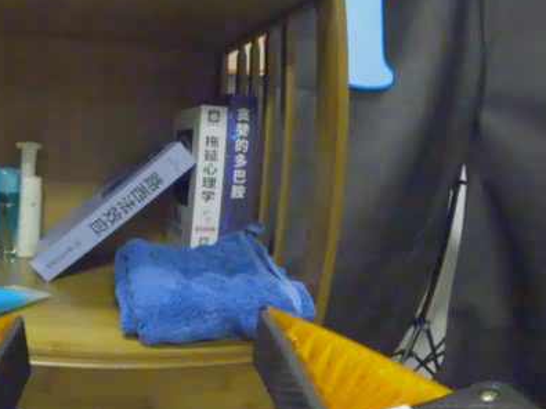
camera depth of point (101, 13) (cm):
47.9
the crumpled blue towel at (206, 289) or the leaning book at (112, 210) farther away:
leaning book
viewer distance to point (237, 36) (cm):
58.5
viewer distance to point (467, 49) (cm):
95.0
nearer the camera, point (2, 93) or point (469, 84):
point (2, 93)
